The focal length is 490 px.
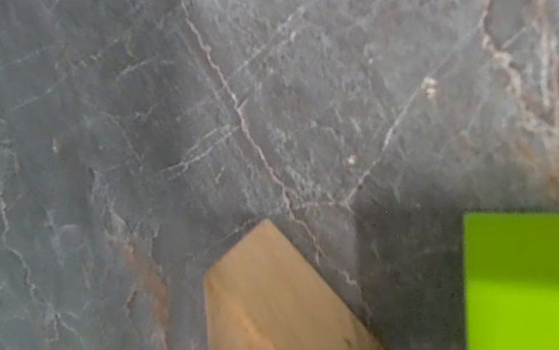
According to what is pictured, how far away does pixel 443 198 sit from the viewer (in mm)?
98

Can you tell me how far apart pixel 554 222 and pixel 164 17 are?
88 millimetres

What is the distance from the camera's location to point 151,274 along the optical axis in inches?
5.04

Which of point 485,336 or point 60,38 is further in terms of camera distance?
point 60,38

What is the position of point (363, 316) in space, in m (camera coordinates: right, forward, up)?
(0.019, 0.111, -0.029)

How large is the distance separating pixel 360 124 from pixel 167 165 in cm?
4.8

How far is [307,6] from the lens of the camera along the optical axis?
0.098m

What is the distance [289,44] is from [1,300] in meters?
0.114

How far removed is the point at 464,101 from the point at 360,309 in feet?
0.158

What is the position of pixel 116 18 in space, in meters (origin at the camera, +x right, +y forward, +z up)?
(-0.038, 0.114, 0.035)

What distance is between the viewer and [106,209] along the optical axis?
0.420 feet

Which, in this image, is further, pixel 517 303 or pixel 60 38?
pixel 60 38

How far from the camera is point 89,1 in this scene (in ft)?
0.377

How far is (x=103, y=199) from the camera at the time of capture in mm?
127

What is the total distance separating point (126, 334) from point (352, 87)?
8.7cm

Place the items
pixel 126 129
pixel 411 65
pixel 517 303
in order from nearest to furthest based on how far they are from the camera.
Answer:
pixel 517 303, pixel 411 65, pixel 126 129

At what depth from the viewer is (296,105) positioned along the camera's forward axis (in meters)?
0.104

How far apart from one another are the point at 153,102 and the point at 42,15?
1.42 inches

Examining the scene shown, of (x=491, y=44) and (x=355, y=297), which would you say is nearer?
(x=491, y=44)

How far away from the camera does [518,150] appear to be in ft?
0.299

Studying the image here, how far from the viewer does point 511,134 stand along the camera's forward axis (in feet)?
0.299

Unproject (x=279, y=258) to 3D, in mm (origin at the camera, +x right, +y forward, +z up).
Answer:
(0, 106, -16)

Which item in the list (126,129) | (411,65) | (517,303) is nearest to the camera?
(517,303)
